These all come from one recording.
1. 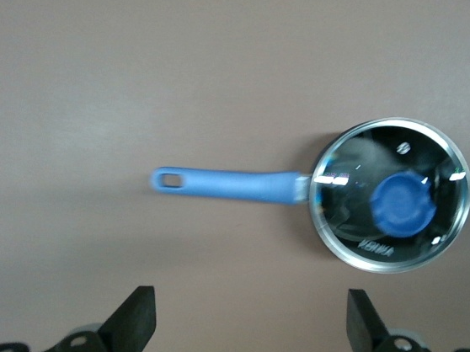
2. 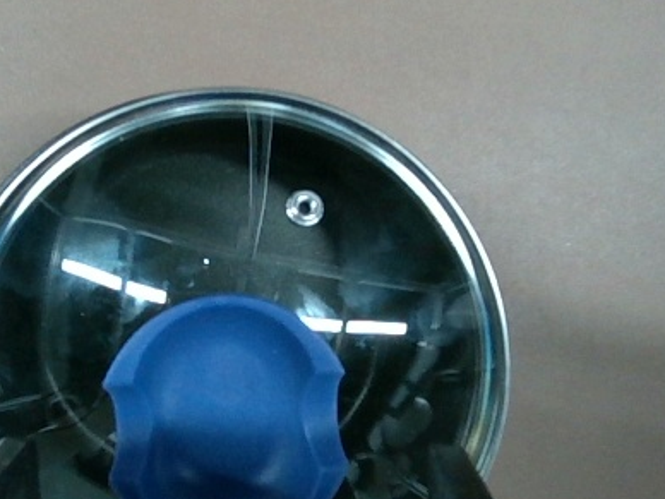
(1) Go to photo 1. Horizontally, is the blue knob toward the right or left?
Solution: right
